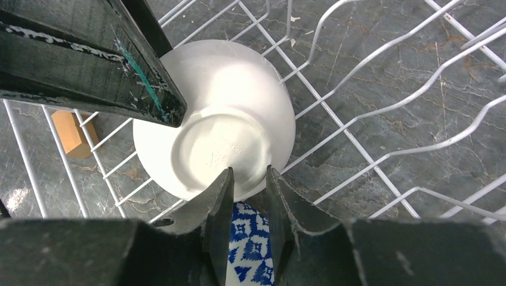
How far back from the lens is the white bowl @ [236, 131]?
=> Estimated at 0.140 m.
Is the gripper lined up with the white bowl @ [236, 131] to within 0.04 m?
=> yes
